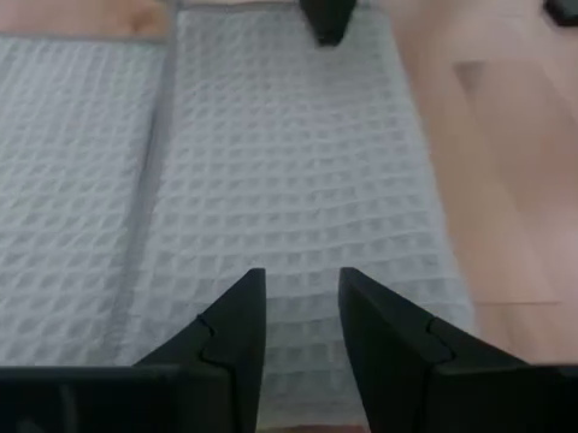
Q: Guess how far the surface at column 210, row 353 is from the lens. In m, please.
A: 0.060 m
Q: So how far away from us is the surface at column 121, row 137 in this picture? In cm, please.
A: 15.8 cm
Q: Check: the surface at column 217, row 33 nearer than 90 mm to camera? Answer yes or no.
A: no
